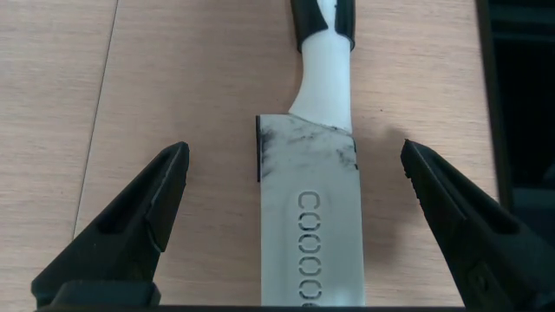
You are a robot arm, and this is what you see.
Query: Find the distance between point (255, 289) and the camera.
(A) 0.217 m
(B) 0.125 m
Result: B
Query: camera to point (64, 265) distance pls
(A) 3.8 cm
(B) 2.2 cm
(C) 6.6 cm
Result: C
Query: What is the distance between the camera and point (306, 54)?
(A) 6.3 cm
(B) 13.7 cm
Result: B
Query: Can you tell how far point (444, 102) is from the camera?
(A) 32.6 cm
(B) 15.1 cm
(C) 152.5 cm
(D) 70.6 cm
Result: B
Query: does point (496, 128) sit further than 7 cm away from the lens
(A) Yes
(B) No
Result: A
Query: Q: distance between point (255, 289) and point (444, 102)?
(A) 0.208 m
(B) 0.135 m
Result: B
